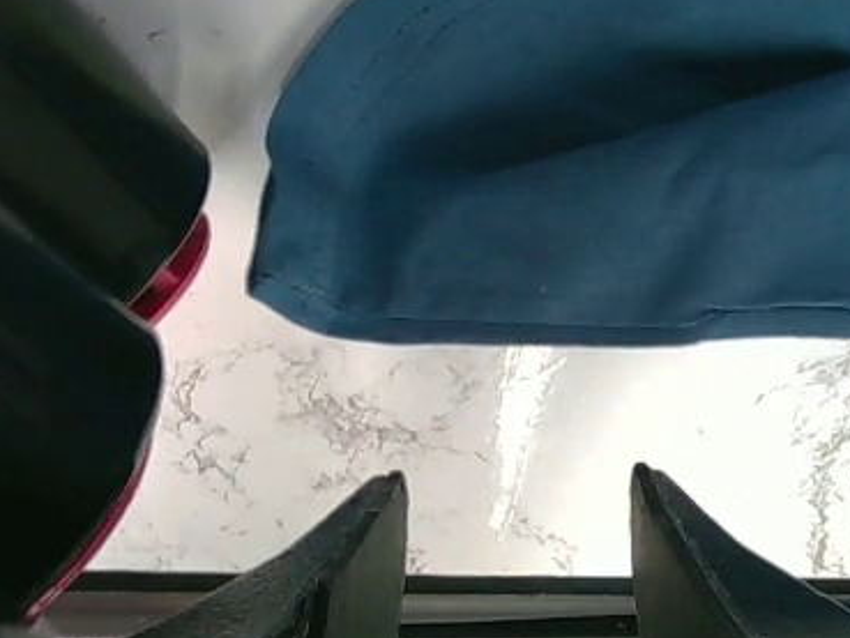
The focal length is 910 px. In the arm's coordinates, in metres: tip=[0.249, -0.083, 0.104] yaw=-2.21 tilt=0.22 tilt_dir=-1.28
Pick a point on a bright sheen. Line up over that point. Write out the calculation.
Bright sheen: at (524, 411)
Going straight down, the gripper lands at: (475, 259)
Gap right in the image ≈ 0.015 m
Gap up in the image ≈ -0.074 m
Image right, in the arm's axes = (cos(yaw), sin(yaw)) = (cos(-2.21), sin(-2.21)) = (-0.597, -0.803)
Image up, in the arm's axes = (-sin(yaw), cos(yaw)) = (0.803, -0.597)
Move = gap right × image right + gap up × image up = 0.015 × (-0.597, -0.803) + (-0.074) × (0.803, -0.597) = (-0.068, 0.032) m
New position = tip + move = (0.249, -0.083) + (-0.068, 0.032) = (0.181, -0.051) m
Distance to move = √((-0.068)² + 0.032²) = 0.075 m
Lined up before the move (within 0.02 m)? 0.075 ≥ 0.02, so no
